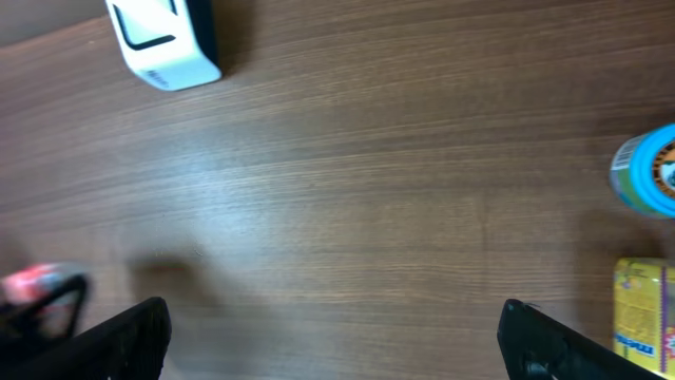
The axial distance from the jaws to the teal-lidded can is 17.3cm.
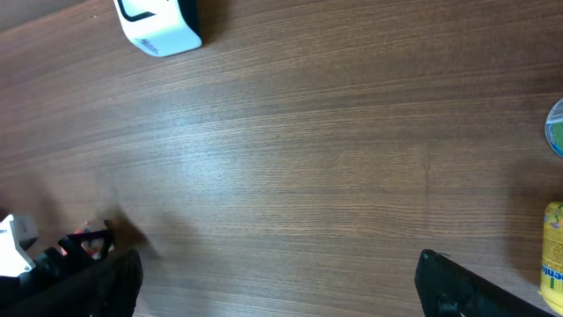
The axial distance from the jaws to the yellow container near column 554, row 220 is 12.8cm.
